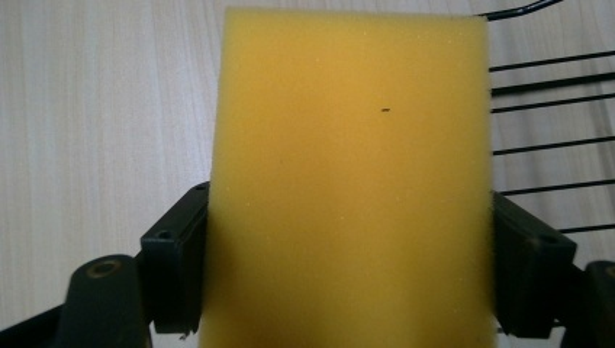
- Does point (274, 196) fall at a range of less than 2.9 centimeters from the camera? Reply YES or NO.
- NO
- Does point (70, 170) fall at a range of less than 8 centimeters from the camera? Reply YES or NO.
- NO
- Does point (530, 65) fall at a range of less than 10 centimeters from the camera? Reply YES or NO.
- NO
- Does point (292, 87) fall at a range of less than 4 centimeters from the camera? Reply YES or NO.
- NO
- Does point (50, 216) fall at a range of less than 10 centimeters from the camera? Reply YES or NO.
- NO
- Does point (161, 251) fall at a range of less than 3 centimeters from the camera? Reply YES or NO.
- NO
